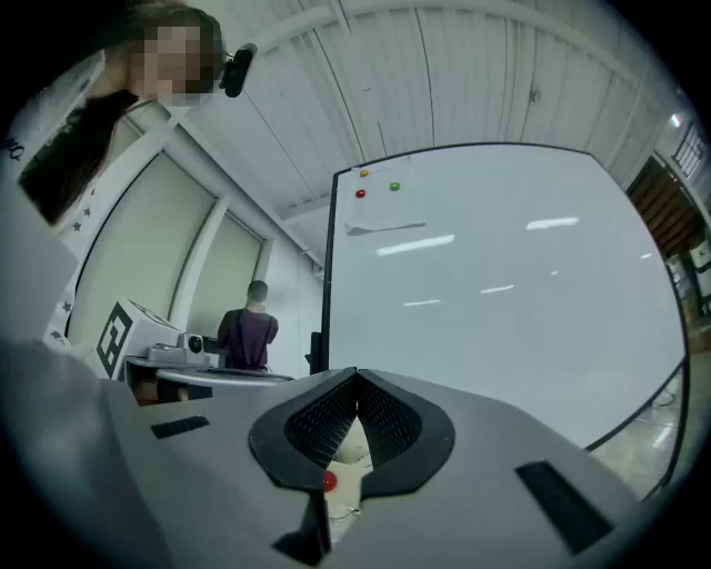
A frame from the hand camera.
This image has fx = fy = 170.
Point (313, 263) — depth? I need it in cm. Maybe 304.0 cm.
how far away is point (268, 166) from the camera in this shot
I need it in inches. Looks like 57.7 in.
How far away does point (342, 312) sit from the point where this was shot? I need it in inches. That's 13.5 in.
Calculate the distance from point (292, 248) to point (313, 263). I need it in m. Just about 0.594 m.
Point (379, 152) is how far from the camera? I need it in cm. Maybe 137.3 cm.
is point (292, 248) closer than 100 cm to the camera no
